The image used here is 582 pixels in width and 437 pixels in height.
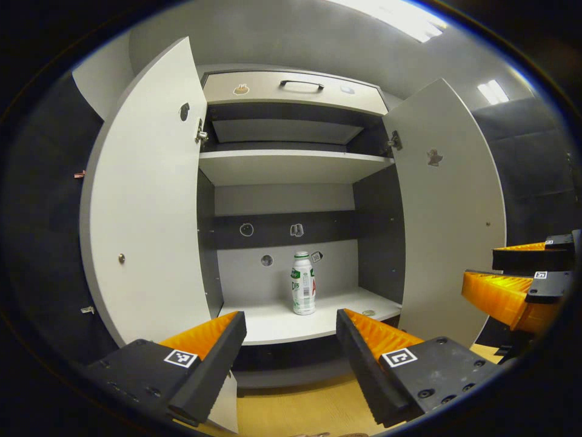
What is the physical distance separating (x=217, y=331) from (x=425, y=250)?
42.9 cm

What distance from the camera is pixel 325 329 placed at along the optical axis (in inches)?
14.93

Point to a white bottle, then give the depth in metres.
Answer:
[304, 283], 0.483 metres

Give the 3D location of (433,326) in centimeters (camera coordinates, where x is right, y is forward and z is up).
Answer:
(32.5, 28.4, -27.8)

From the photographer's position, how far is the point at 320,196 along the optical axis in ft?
2.207

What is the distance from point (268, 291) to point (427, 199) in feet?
1.846

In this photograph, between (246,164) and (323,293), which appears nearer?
(246,164)

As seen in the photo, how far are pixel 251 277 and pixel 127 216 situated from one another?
1.734 ft

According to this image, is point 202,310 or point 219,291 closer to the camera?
point 202,310

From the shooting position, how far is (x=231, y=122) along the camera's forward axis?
484 millimetres

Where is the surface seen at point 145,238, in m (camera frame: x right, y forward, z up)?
(-0.146, 0.154, -0.022)

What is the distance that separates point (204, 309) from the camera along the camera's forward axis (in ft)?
0.969

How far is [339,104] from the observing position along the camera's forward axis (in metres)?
0.416

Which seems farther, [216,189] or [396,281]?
[216,189]

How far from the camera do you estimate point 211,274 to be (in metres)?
0.469

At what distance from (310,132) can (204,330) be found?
0.654 meters

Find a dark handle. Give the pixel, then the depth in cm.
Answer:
(301, 82), 40.5 cm

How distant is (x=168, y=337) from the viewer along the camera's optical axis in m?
0.146

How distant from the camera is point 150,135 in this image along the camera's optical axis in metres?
0.150
